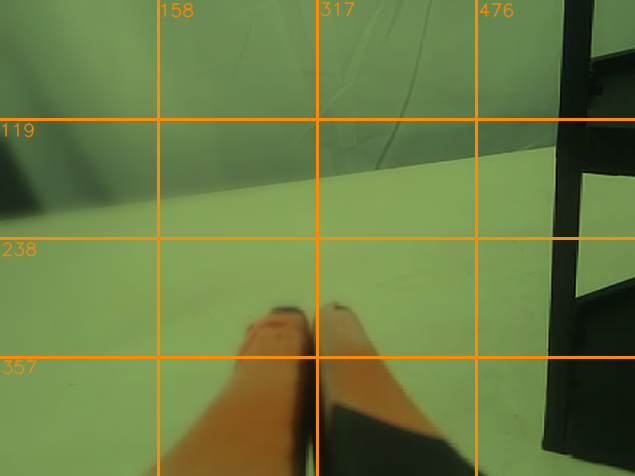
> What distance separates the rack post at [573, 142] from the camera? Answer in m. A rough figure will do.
Approximately 0.30 m.
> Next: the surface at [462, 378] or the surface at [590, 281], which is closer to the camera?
The surface at [462, 378], by the look of it.
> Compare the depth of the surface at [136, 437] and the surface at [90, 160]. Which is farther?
The surface at [90, 160] sits farther back.
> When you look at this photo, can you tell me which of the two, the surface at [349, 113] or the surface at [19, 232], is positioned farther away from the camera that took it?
It would be the surface at [349, 113].
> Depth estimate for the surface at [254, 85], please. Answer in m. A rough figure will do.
Depth: 0.75 m.
